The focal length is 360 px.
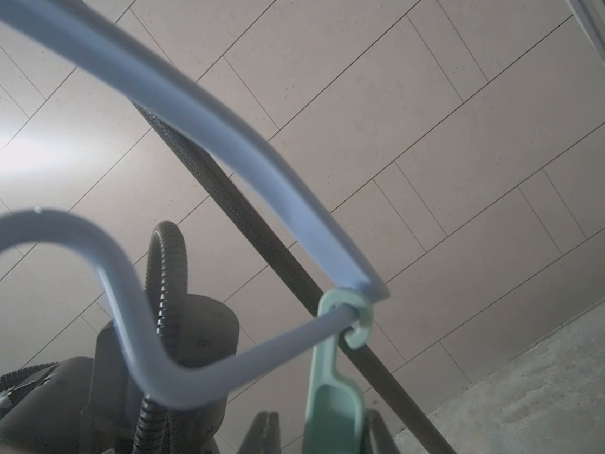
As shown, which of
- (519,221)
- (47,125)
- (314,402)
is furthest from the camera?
(47,125)

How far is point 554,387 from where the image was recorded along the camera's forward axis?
1.409 feet

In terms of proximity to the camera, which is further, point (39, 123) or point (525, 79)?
point (39, 123)

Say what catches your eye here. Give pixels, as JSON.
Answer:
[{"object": "hanger", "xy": [160, 78]}]

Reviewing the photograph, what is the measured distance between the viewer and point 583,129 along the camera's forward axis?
45.7 centimetres

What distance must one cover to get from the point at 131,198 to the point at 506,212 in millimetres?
554

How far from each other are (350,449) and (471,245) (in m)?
0.50

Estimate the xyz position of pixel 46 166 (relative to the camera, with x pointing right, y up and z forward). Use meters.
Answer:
(-0.389, 0.088, 0.569)

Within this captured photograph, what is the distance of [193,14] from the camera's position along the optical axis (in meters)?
0.49

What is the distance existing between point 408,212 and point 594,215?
25.2 cm

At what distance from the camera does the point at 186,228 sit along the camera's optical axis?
575 mm

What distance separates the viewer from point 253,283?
58.5 cm

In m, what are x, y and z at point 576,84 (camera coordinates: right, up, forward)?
(0.348, 0.168, 0.445)

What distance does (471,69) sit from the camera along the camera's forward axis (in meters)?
0.46

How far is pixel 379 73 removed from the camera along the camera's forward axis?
0.48 meters

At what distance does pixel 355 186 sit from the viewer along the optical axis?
524 mm

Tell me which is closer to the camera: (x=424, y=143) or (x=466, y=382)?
(x=424, y=143)

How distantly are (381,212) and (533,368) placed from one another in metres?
0.27
